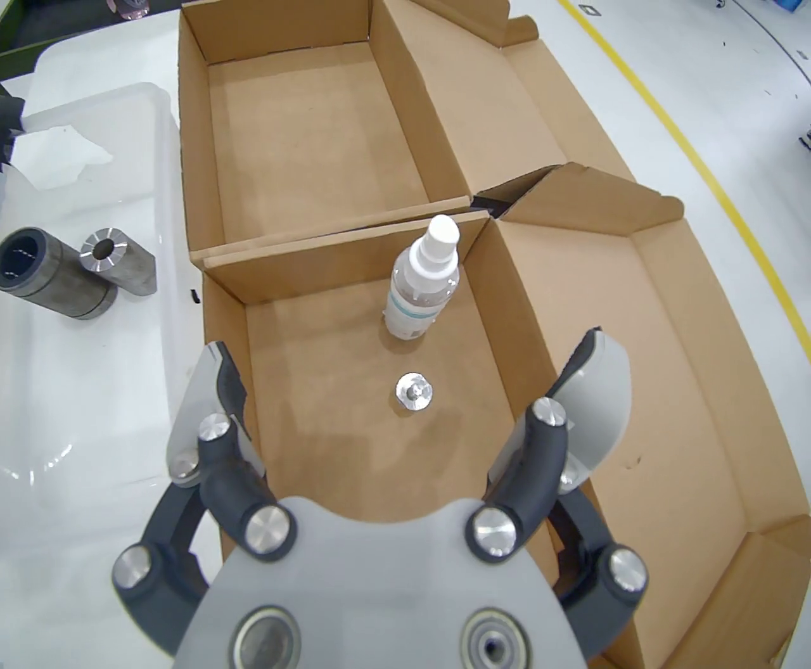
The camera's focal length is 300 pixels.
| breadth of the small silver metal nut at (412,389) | 3.1 cm |
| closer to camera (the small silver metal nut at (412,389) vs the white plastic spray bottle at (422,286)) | The white plastic spray bottle |
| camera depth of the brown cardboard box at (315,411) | 24.3 cm |
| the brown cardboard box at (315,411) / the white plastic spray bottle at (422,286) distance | 14.4 cm |
